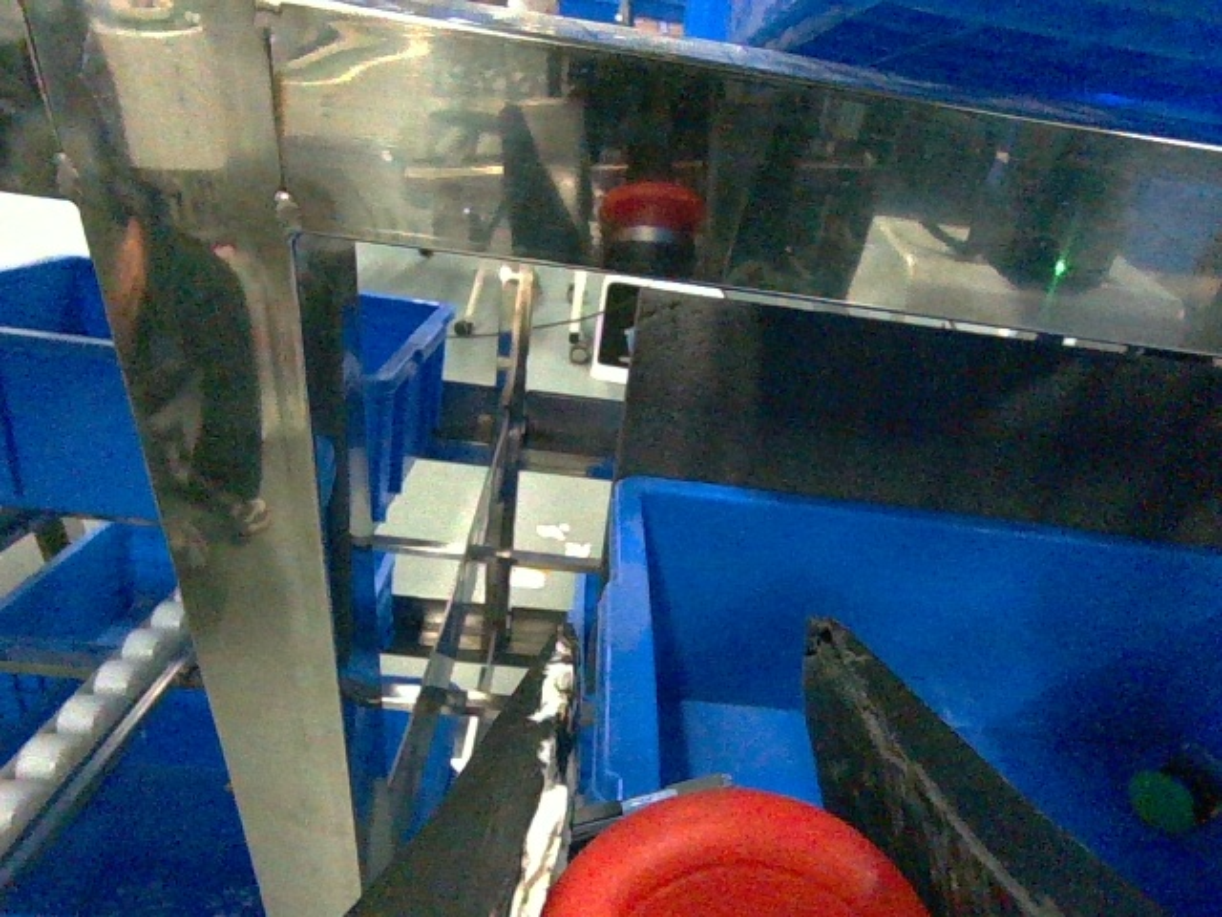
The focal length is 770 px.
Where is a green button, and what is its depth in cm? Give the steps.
Position in the image: (1159, 801)
Edges: (1162, 772), (1162, 830)
Size in pixels = 830 - 772 = 58 px
Physical size: about 3.7 cm
Distance from the camera = focal length * physical size / size in pixels = 770 * 3.7 / 58 = 49.1 cm
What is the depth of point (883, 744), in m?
0.075
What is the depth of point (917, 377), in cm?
46.5
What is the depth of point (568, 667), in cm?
8.6
